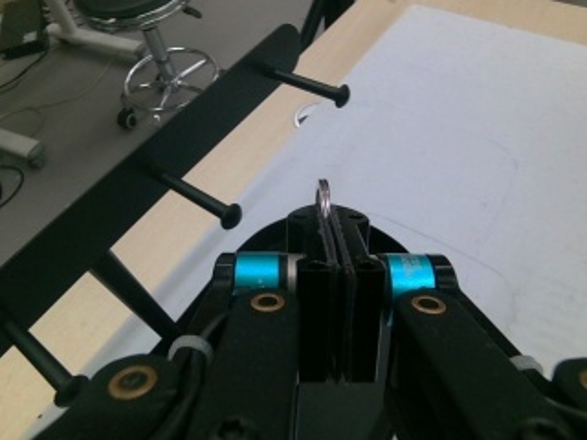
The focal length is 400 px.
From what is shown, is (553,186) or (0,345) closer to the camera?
(0,345)

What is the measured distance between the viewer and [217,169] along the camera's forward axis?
413mm

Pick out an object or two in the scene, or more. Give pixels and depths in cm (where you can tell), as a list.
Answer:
- small metal ring [323, 195]
- black peg rack [125, 220]: 14.4 cm

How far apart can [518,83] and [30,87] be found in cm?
178.1

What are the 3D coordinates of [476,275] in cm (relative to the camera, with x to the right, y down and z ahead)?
(14.1, 4.3, 31.0)

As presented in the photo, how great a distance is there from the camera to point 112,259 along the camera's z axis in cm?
16.1

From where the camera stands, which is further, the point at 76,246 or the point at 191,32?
the point at 191,32

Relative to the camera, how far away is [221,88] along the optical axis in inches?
6.18

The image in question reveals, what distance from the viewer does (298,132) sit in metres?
0.409

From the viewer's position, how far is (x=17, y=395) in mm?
301

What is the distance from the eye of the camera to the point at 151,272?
0.351m

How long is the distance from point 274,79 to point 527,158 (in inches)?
11.75

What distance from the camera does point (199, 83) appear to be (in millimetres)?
1439

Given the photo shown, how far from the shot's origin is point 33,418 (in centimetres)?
28.9

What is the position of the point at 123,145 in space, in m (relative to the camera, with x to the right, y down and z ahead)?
(-0.580, -0.254, 1.346)

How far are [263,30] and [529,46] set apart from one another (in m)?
1.395

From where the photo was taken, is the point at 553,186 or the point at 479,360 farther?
the point at 553,186
